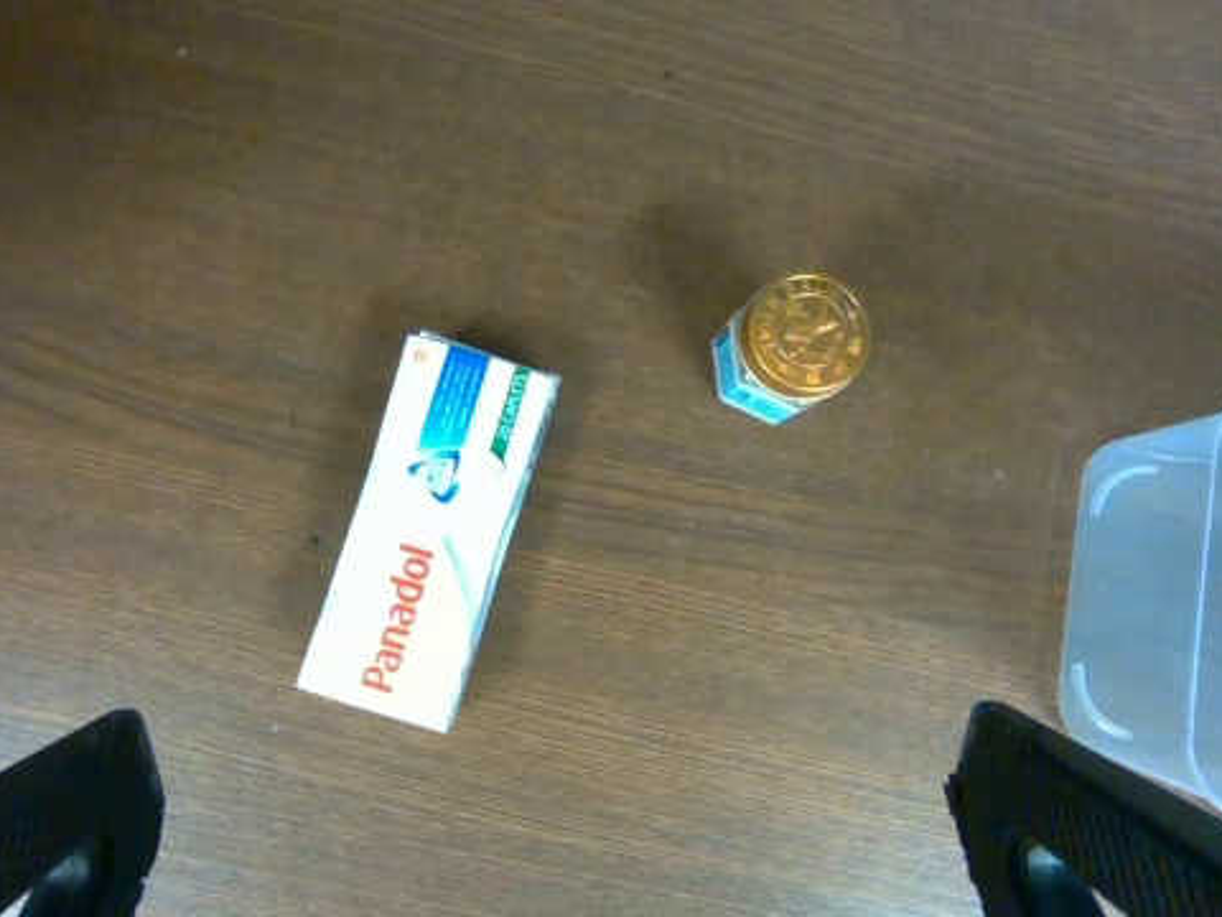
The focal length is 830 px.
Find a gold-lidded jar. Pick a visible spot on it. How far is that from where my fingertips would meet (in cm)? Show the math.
Where the fingertips would meet: at (557, 753), depth ≈ 9.5 cm
Gold-lidded jar: at (798, 340), depth ≈ 25.5 cm
Ahead = object depth - fingertip depth = 25.5 - 9.5 = 16.0 cm
Right of the fingertips ≈ 7.3 cm
Down from the fingertips ≈ -7.1 cm
Distance = √(ahead² + right² + down²) = √(16.0² + 7.3² + (-7.1)²) = 19.0 cm
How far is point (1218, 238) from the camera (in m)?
0.32
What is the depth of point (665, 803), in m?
0.29
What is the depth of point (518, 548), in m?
0.29
